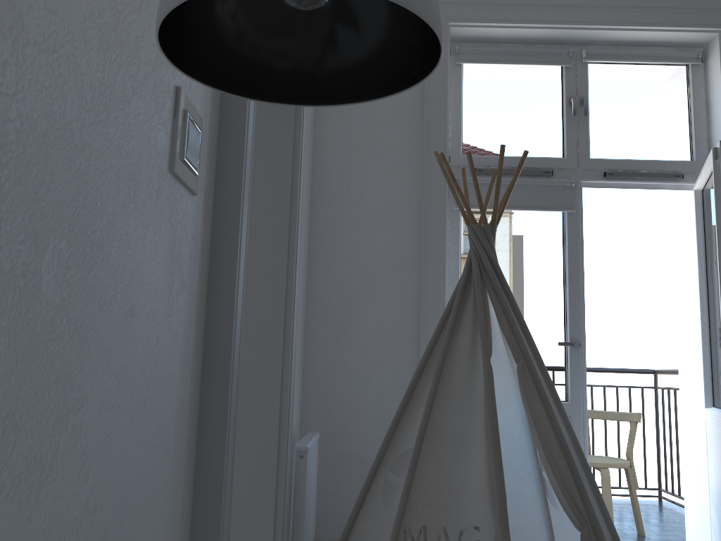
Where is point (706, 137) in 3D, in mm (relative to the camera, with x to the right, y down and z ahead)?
(1659, -661, 2994)

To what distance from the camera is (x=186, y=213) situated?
0.97 metres

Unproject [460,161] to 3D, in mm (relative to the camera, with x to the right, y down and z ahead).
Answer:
(480, -545, 2985)

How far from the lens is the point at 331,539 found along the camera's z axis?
2619 millimetres

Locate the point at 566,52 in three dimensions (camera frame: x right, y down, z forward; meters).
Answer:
(1.00, -1.08, 3.03)

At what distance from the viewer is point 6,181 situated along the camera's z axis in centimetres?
49

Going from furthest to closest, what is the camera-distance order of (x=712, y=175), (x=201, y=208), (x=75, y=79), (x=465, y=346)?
(x=712, y=175) → (x=465, y=346) → (x=201, y=208) → (x=75, y=79)

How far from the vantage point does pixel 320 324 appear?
9.04ft

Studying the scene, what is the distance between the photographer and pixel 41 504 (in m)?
0.56

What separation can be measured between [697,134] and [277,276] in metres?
2.24

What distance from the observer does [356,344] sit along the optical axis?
8.99 ft

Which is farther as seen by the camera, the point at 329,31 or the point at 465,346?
the point at 465,346

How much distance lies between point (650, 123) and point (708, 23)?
503 mm

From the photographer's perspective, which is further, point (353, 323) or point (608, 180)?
point (608, 180)

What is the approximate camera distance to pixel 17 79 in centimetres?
50

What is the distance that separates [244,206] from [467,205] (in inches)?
43.8

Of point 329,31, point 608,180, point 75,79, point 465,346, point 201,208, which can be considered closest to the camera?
point 329,31

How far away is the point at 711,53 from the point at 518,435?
2120 millimetres

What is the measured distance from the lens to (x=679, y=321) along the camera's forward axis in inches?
127

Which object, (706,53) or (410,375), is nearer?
(410,375)

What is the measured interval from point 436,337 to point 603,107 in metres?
1.66

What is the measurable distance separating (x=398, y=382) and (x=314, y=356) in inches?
15.1

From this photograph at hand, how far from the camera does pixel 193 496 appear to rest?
3.45ft
